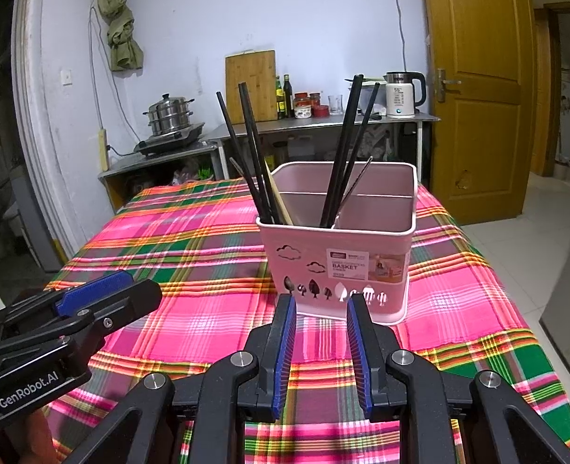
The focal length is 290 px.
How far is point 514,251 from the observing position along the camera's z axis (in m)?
1.315

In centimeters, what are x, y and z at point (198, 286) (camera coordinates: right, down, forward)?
(-11.8, 7.3, 37.7)

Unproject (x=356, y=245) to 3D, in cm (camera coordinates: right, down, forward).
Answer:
(6.1, 1.2, 24.1)

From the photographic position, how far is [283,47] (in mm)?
1484

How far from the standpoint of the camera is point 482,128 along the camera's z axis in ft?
4.296

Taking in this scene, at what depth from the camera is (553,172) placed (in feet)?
6.937

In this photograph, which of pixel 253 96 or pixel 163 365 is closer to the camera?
pixel 163 365

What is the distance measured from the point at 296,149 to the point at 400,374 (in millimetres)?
1676

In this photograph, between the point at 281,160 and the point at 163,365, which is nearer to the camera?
the point at 163,365

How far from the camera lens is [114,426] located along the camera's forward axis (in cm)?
5.2

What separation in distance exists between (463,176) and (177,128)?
5.458 feet

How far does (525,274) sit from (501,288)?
4.405ft

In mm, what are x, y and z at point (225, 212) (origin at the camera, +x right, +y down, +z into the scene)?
(-117, -37, 557)

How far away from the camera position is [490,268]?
11.83 inches

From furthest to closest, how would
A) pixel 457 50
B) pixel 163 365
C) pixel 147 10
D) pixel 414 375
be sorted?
pixel 147 10 > pixel 457 50 > pixel 163 365 > pixel 414 375

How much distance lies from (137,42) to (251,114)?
1.895 m

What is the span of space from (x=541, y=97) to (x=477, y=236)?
76.33 inches

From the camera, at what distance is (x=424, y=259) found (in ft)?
1.129

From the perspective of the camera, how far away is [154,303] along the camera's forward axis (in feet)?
0.481

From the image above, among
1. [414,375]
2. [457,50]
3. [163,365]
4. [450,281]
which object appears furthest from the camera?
[457,50]

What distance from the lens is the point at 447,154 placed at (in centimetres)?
139.5

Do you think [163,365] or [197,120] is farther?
[197,120]

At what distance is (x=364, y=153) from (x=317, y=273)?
1.501 meters
